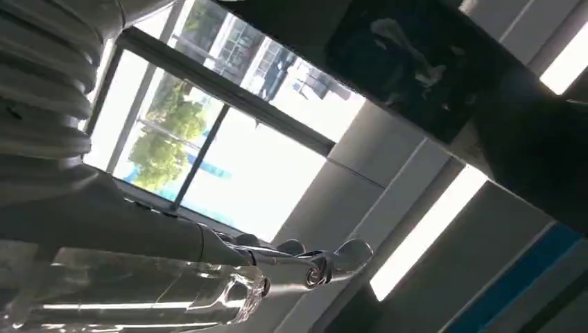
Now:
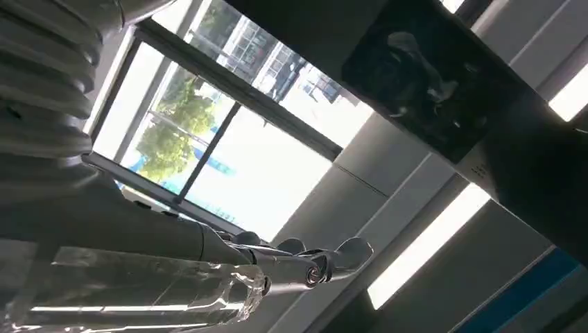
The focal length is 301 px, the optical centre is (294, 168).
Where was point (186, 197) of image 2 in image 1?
[182, 203]
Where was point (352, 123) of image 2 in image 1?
[343, 117]
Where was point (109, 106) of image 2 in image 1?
[96, 118]
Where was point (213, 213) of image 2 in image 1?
[210, 217]
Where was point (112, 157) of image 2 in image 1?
[105, 169]
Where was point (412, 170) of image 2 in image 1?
[406, 159]
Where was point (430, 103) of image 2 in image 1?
[419, 89]
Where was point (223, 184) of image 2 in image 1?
[219, 187]
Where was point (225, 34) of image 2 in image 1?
[210, 37]
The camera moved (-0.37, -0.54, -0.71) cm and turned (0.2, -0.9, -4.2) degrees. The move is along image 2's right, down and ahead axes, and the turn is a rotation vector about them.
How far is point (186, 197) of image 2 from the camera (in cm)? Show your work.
Same point in image 1: (182, 203)
Lens distortion: small
With the camera's turn undone = (182, 203) rotated by (-0.2, 0.9, 4.2) degrees = (185, 196)
Shift in x = 185 - 186 = -1 px, too small to triangulate
Depth ≈ 263.6 cm
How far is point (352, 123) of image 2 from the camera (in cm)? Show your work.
Same point in image 1: (343, 117)
Lens distortion: small
With the camera's turn undone = (343, 117) rotated by (-0.2, 0.9, 4.2) degrees = (351, 122)
Shift in x = 351 - 352 = -1 px, too small to triangulate
Depth ≈ 264.8 cm
